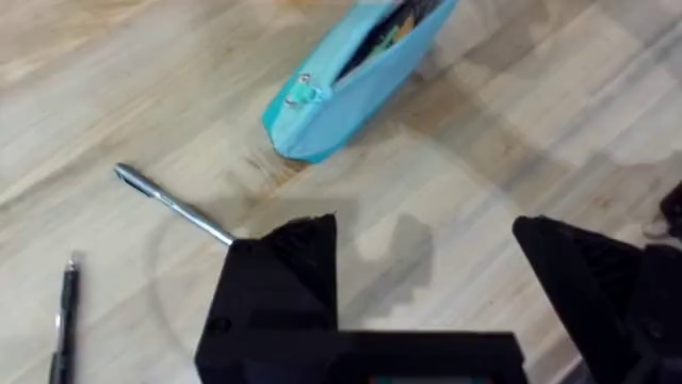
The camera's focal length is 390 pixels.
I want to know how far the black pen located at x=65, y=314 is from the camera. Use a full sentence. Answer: From where the picture was taken, the black pen located at x=65, y=314 is about 13.6 inches away.
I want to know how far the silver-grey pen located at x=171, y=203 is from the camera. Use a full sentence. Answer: From where the picture was taken, the silver-grey pen located at x=171, y=203 is about 14.7 inches away.
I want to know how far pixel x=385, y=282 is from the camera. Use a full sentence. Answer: From where the picture was taken, pixel x=385, y=282 is about 16.0 inches away.
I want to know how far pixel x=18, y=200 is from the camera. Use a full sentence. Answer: From where the picture was taken, pixel x=18, y=200 is about 14.0 inches away.
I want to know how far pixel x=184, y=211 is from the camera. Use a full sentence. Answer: From where the picture was taken, pixel x=184, y=211 is about 14.8 inches away.
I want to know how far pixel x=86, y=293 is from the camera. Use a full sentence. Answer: From where the picture was taken, pixel x=86, y=293 is about 14.1 inches away.
